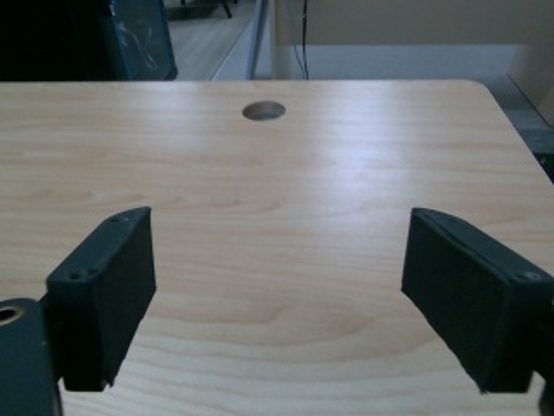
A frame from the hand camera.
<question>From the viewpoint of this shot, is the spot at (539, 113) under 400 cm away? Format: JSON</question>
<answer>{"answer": true}</answer>
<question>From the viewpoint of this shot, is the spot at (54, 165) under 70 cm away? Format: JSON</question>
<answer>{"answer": true}</answer>
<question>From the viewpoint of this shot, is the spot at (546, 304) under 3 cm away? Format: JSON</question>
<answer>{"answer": false}</answer>
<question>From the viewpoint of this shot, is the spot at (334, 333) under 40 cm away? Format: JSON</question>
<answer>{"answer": true}</answer>
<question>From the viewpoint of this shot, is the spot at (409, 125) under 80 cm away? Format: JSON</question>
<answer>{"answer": true}</answer>
